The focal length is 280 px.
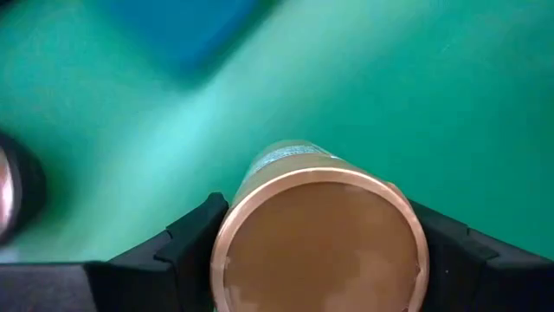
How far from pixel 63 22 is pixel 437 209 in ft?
1.29

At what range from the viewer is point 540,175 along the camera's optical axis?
0.35 meters

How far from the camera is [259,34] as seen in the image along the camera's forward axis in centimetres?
26.0

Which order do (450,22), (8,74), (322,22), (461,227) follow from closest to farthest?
(461,227), (8,74), (322,22), (450,22)

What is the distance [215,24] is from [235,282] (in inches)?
9.25

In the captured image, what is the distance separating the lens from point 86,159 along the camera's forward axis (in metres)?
0.22

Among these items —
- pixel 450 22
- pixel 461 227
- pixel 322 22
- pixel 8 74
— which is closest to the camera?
pixel 461 227

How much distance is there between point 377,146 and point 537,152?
0.23 metres

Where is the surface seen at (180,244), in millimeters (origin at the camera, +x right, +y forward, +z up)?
(-23, 66, -20)

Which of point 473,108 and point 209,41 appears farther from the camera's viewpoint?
point 473,108

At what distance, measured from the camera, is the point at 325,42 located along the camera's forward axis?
0.909ft

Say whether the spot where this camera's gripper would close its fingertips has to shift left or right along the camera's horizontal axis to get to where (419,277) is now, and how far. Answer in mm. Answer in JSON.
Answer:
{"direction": "right", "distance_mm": 28}

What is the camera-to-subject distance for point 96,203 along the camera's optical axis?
0.22 meters

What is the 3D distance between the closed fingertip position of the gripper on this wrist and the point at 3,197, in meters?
0.17

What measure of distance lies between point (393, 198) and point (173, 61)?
0.23m

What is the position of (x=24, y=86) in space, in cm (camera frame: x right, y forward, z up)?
(-19.4, 21.1, 5.5)

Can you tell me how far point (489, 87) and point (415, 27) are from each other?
0.392 feet

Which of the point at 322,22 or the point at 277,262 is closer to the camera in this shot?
the point at 277,262

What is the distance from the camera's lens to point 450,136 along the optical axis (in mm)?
314

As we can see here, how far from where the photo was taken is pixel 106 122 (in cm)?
22.5

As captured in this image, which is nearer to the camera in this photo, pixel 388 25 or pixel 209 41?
pixel 209 41

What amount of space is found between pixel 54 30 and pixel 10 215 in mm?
147

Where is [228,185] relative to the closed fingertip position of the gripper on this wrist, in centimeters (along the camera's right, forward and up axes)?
(-5.6, 14.0, -0.5)

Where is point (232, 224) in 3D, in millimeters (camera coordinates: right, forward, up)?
(-12, 73, -17)

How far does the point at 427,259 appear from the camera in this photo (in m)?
0.08

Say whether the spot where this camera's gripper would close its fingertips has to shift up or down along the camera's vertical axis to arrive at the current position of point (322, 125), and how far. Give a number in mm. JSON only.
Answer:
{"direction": "up", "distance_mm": 52}

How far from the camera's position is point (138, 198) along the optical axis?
0.23m
